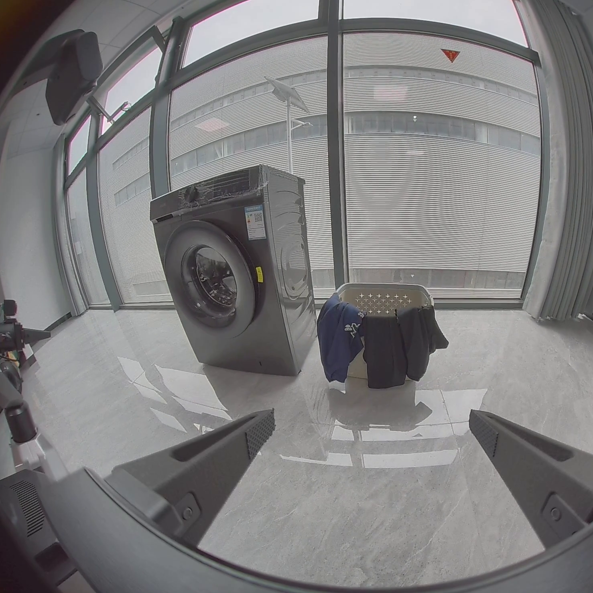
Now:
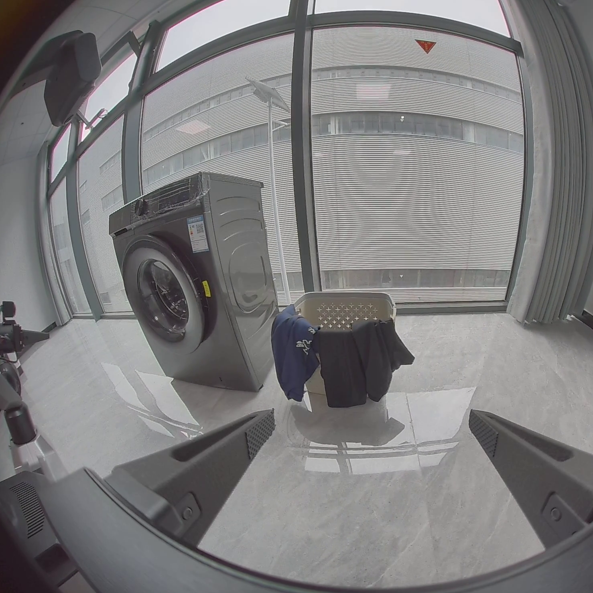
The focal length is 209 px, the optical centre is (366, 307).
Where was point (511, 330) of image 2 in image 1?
[527, 325]
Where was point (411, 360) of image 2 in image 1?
[445, 344]
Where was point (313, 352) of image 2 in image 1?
[359, 335]
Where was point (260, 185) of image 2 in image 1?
[302, 182]
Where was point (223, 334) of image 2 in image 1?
[270, 319]
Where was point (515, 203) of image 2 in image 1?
[532, 206]
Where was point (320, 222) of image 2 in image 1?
[350, 220]
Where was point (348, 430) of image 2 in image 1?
[387, 409]
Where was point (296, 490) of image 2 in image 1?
[344, 464]
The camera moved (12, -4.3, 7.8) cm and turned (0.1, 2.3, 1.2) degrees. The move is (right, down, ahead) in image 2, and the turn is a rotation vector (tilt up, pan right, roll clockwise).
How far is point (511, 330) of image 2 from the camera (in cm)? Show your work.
Match in image 1: (527, 325)
Lens distortion: too large to triangulate
Estimated depth ≈ 120.7 cm
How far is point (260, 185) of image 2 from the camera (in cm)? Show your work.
Match in image 1: (302, 182)
Lens distortion: too large to triangulate
Estimated depth ≈ 78.5 cm
